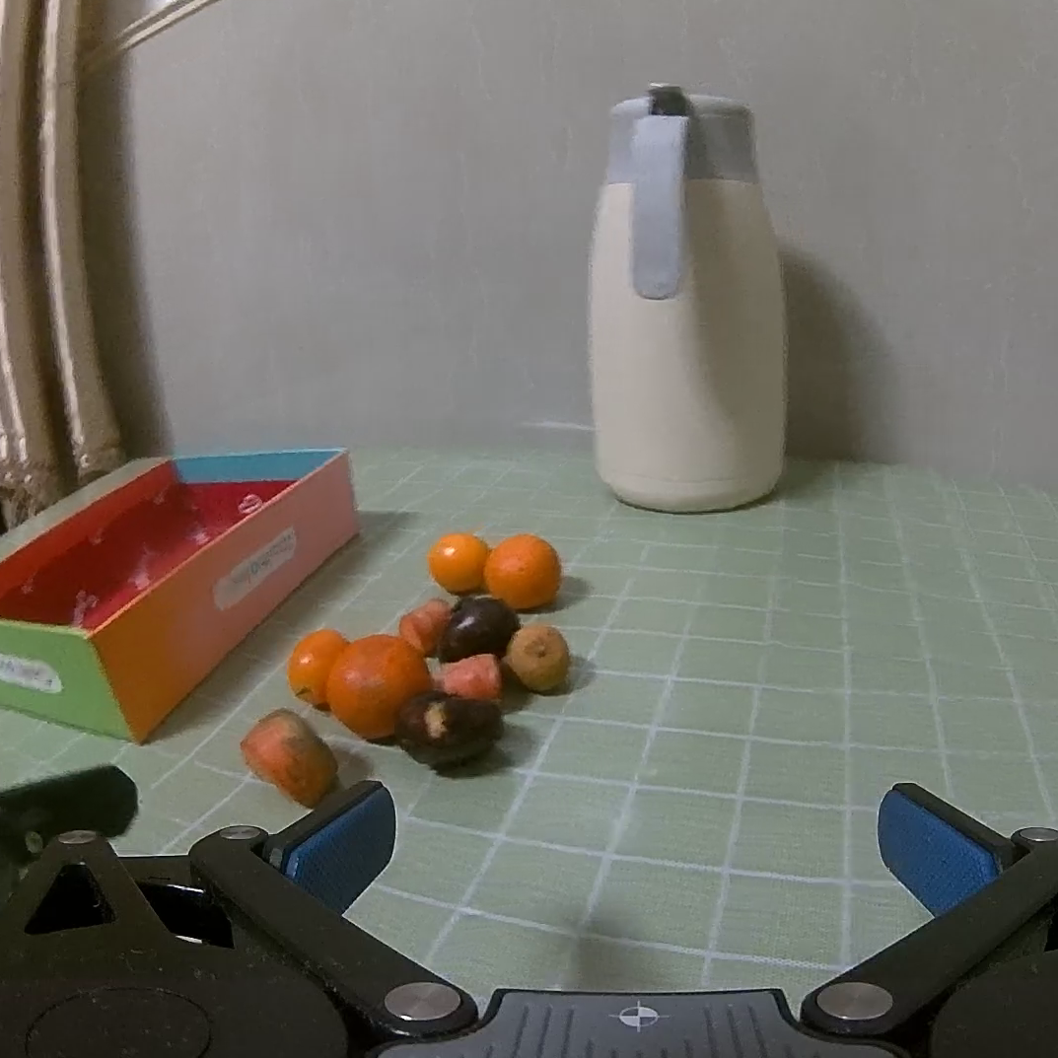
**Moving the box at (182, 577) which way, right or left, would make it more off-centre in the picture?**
Left.

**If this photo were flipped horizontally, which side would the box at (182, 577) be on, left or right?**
Right.

